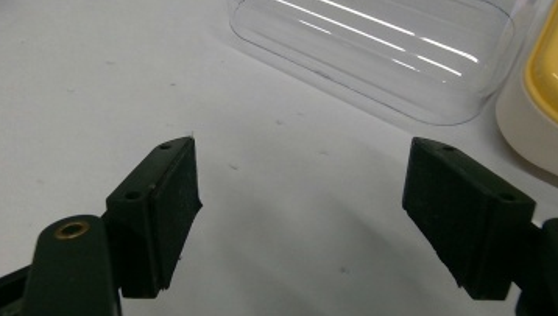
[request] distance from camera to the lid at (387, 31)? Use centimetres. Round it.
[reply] The lid at (387, 31) lies at roughly 17 cm from the camera.
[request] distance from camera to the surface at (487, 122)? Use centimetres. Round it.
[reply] The surface at (487, 122) lies at roughly 14 cm from the camera.
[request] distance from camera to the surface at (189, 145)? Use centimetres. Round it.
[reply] The surface at (189, 145) lies at roughly 9 cm from the camera.
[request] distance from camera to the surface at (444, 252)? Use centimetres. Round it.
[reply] The surface at (444, 252) lies at roughly 8 cm from the camera.
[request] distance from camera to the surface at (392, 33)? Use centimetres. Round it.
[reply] The surface at (392, 33) lies at roughly 17 cm from the camera.
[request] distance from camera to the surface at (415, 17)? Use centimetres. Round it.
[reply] The surface at (415, 17) lies at roughly 17 cm from the camera.
